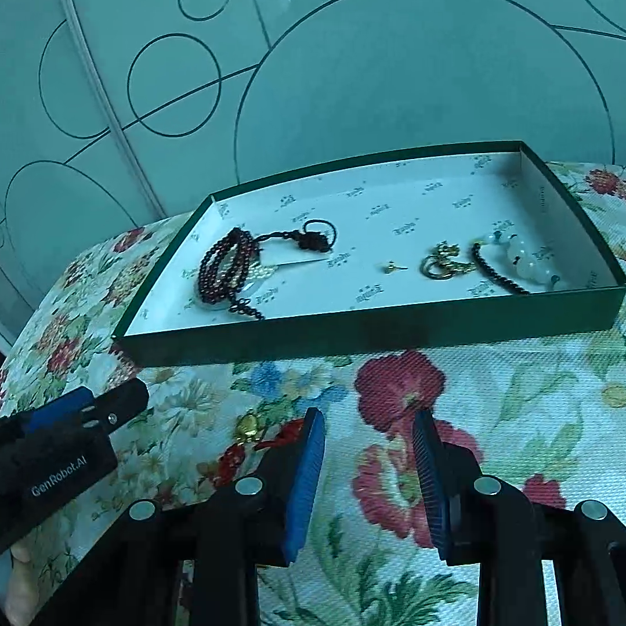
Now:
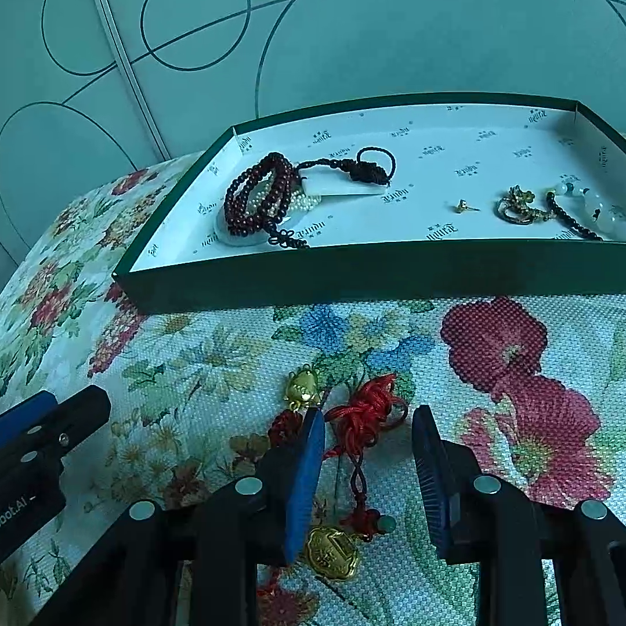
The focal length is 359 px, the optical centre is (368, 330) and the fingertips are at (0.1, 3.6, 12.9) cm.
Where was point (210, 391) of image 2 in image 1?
[185, 429]
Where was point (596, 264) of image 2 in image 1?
[499, 315]
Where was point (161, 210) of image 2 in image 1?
[153, 274]
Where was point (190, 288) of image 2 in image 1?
[173, 348]
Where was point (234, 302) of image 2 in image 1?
[205, 359]
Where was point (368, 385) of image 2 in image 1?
[292, 426]
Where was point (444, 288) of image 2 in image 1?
[363, 345]
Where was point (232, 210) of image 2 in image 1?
[205, 280]
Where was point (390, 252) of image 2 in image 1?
[320, 320]
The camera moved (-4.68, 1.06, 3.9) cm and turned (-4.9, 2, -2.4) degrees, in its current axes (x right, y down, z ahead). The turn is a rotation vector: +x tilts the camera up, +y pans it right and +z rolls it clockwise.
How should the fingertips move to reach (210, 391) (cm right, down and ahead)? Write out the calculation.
In image 1: (185, 429)
Lens distortion: too large to triangulate
Depth ≈ 15.2 cm
Right of the camera ≈ -7.3 cm
Down from the camera ≈ 2.8 cm
Offset = (right, down, depth) - fingertips = (-7.3, 2.8, 15.2) - (0.1, 3.6, 12.9) = (-7.4, -0.8, 2.3) cm
Would the fingertips close on that exact spot? no
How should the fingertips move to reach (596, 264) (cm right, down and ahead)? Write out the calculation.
In image 1: (499, 315)
Lens distortion: too large to triangulate
Depth ≈ 13.5 cm
Right of the camera ≈ 10.2 cm
Down from the camera ≈ -2.9 cm
Offset = (right, down, depth) - fingertips = (10.2, -2.9, 13.5) - (0.1, 3.6, 12.9) = (10.1, -6.5, 0.6) cm
Would the fingertips close on that exact spot? no
